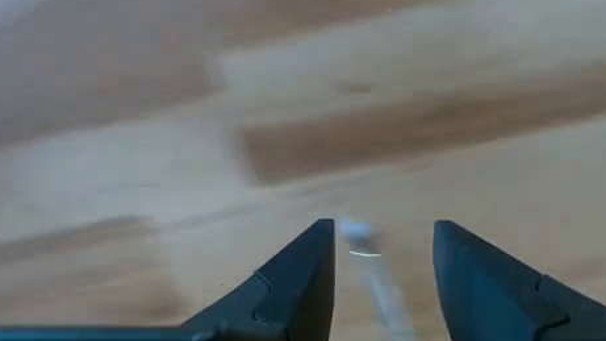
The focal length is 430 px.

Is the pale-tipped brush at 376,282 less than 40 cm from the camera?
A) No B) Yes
B)
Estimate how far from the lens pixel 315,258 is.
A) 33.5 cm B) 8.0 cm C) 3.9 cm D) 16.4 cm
B)
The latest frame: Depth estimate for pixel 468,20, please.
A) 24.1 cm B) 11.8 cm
B)
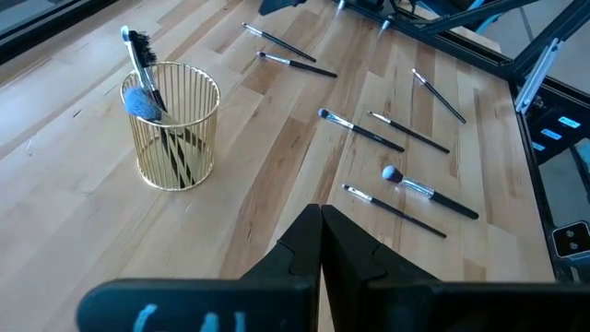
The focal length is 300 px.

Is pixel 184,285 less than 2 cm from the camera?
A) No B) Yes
A)
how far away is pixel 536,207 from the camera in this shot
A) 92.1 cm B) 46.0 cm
B)
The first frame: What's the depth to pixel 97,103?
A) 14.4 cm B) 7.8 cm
A)
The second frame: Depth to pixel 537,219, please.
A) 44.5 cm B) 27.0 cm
A)
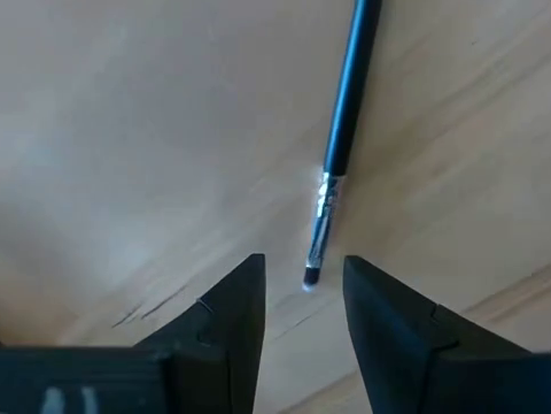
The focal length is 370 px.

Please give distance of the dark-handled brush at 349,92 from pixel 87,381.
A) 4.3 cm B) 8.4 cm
B)
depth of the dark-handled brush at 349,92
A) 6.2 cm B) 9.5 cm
B)
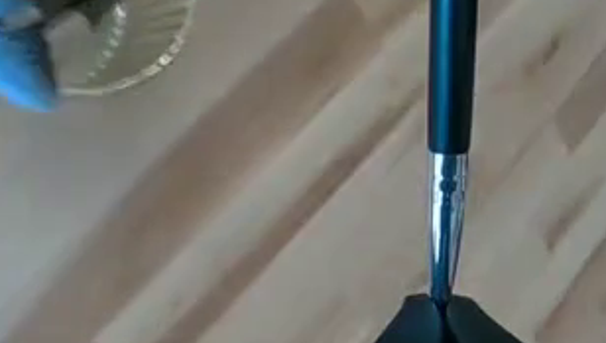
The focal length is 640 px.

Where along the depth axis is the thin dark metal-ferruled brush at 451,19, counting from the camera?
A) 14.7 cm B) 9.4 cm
B)
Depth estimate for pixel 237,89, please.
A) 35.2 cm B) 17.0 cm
A)
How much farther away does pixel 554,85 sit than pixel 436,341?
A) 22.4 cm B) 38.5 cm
B)
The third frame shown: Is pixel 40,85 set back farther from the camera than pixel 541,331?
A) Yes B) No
B)
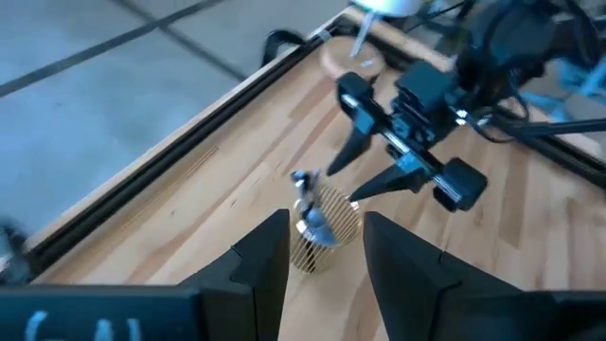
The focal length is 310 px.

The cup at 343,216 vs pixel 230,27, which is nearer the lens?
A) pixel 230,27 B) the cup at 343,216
B)
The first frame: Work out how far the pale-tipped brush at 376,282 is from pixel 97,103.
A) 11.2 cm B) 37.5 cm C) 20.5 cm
A)
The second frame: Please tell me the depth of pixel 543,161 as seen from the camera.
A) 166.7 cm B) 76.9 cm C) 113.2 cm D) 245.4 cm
B)
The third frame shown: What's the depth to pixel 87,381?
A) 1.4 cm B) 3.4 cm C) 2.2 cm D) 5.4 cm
B)
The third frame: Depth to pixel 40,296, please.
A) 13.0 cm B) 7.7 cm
A)
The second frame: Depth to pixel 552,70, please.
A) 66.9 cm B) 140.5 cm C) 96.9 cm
A)
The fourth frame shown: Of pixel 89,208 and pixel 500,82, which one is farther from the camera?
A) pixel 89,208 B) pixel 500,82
B)
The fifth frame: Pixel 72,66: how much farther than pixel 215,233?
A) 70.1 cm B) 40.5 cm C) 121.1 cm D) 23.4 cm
C)
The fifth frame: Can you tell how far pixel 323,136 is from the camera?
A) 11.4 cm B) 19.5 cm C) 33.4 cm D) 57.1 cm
D)
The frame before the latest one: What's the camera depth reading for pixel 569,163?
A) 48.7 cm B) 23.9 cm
A)
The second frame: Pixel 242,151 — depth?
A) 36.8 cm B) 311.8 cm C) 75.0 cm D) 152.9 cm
A)
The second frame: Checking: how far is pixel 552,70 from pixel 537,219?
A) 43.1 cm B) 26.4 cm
A)
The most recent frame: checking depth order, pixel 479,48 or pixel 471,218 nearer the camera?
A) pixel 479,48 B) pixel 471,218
A)
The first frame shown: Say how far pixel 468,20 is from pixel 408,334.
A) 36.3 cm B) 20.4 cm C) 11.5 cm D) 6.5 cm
C)
